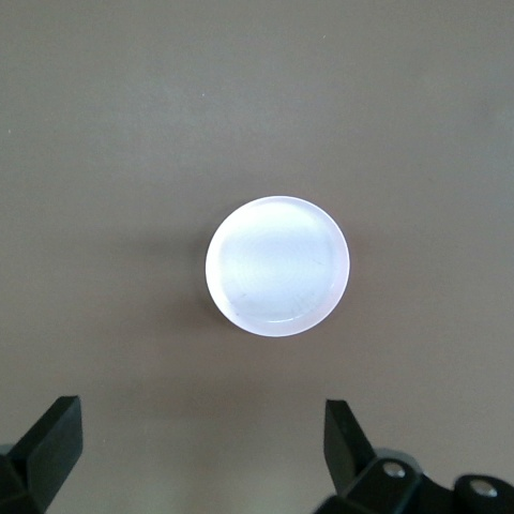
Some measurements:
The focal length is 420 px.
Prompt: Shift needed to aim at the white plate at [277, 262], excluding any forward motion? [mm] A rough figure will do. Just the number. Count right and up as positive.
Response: (72, 10)

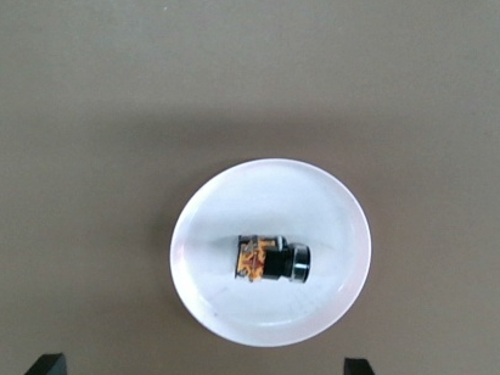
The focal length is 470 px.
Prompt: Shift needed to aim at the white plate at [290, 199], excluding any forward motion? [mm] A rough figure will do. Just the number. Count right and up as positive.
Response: (59, 27)

